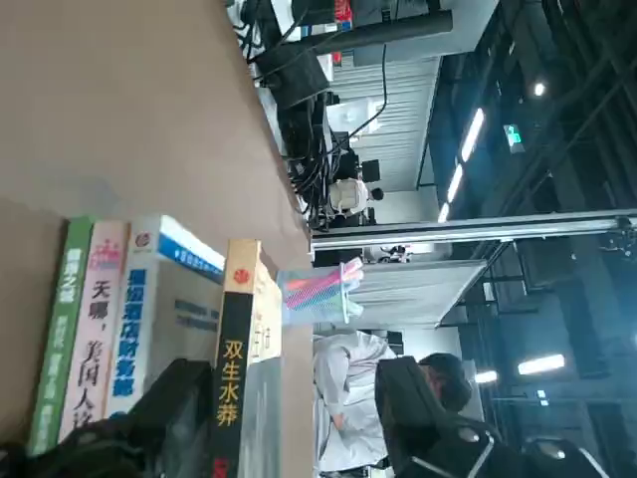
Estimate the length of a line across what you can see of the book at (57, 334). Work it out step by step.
Actual size ≈ 1.1 cm
Endpoints: (48, 333), (74, 338)
Size in the image = √((74 - 48)² + (338 - 333)²) = 26 px
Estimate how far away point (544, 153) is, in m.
4.135
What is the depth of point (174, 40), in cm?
28.8
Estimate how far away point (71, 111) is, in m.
0.178
